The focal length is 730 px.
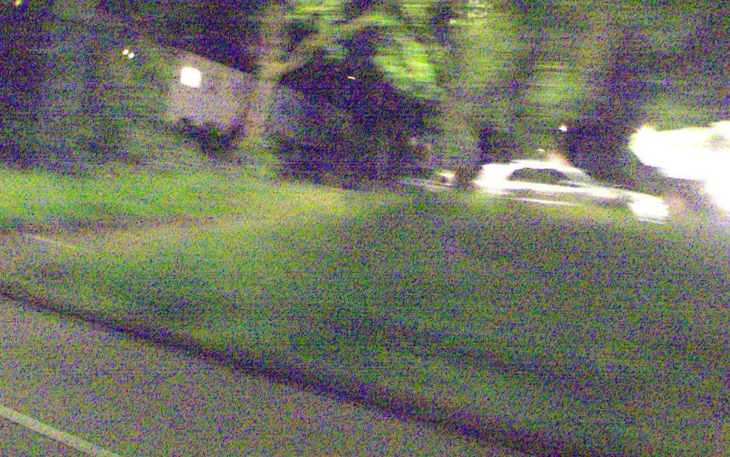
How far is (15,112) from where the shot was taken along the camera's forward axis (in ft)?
50.5

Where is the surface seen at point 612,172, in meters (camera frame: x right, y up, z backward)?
(10.91, 2.41, -33.01)

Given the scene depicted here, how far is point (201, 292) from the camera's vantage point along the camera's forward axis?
6.53 m

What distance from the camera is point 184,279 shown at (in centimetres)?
739

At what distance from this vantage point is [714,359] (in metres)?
5.44

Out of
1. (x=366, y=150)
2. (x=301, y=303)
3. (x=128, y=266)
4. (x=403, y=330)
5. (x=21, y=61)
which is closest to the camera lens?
(x=403, y=330)

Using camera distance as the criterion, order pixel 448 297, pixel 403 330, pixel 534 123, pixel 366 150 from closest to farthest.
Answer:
pixel 403 330
pixel 448 297
pixel 534 123
pixel 366 150

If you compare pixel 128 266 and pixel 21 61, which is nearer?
pixel 128 266

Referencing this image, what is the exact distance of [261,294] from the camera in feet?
21.9

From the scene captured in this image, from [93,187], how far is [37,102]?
102 inches

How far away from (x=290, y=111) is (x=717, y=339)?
53.8 m

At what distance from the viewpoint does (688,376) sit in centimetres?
516

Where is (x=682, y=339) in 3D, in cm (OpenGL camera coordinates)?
(234, -79, -560)

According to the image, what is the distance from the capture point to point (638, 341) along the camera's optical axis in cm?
562

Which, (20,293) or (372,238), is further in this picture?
(372,238)

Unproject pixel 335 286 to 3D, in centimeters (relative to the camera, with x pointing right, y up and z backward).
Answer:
(-30, -54, -708)

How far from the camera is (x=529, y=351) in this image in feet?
17.8

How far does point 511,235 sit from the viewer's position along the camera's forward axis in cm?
925

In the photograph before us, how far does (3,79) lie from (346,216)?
1058 centimetres

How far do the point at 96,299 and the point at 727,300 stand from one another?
5496 millimetres

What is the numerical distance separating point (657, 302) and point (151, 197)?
10419mm

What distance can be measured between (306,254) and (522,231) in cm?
279

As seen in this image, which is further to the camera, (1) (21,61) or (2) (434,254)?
(1) (21,61)
